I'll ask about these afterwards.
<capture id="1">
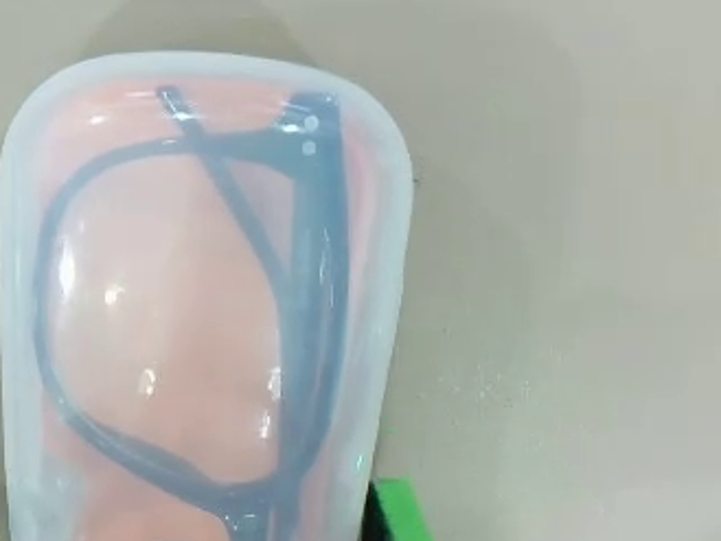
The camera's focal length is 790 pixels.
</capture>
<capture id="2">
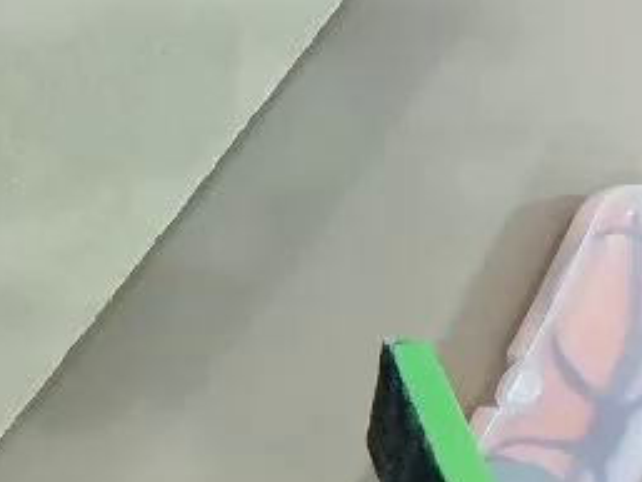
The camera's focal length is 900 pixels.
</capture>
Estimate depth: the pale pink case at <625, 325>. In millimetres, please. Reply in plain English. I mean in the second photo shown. The distance from the camera to the pale pink case at <625, 325> is 304 mm.
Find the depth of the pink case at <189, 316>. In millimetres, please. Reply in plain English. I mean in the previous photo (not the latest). The pink case at <189, 316> is at a depth of 118 mm.
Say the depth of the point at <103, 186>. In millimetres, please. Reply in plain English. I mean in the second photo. The point at <103, 186> lies at roughly 196 mm from the camera.
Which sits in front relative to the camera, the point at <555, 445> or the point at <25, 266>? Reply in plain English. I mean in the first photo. Of the point at <25, 266> and the point at <555, 445>, the one nearer the lens is the point at <25, 266>.
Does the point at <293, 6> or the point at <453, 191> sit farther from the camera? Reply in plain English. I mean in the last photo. Looking at the point at <293, 6> and the point at <453, 191>, the one further back is the point at <453, 191>.
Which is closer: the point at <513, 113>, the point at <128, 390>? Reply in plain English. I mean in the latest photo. Comparing the point at <513, 113> and the point at <128, 390>, the smaller distance from the camera belongs to the point at <128, 390>.
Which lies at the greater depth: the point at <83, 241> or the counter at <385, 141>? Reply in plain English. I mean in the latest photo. Comparing the point at <83, 241> with the counter at <385, 141>, the object at greater depth is the counter at <385, 141>.
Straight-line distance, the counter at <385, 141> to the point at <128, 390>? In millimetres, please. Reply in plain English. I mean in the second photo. Measured point to point, the counter at <385, 141> and the point at <128, 390> are 105 mm apart.
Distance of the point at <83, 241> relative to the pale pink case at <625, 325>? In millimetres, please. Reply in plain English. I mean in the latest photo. The estimated distance from the point at <83, 241> to the pale pink case at <625, 325> is 194 mm.
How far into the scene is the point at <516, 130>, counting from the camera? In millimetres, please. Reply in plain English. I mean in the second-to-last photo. Measured from the camera, the point at <516, 130> is 143 mm away.
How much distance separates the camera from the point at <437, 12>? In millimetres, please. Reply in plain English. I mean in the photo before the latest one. The distance between the lens and the point at <437, 12> is 135 mm.
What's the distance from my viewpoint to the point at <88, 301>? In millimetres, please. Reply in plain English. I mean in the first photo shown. The point at <88, 301> is at a depth of 115 mm.
